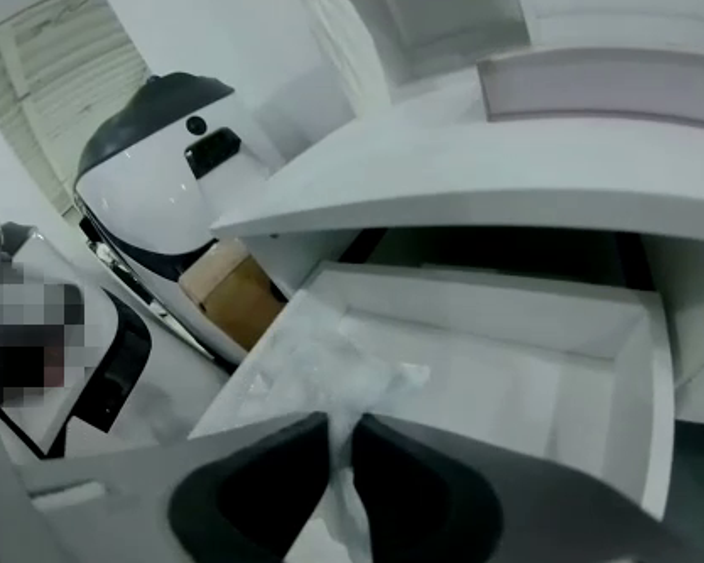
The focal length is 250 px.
How far away does the spot at (184, 235) sit from the point where this was shot? 556 mm
How far away does the open desk drawer seen at (544, 362) sit from the point where this was shot? 207 mm
How far away does the spot at (500, 203) sit from the point where this was shot? 86 mm
How far away does the spot at (547, 335) sit from the point where this was shot? 198 mm
How far away does the spot at (407, 291) sit from the point where this was shot? 262 mm
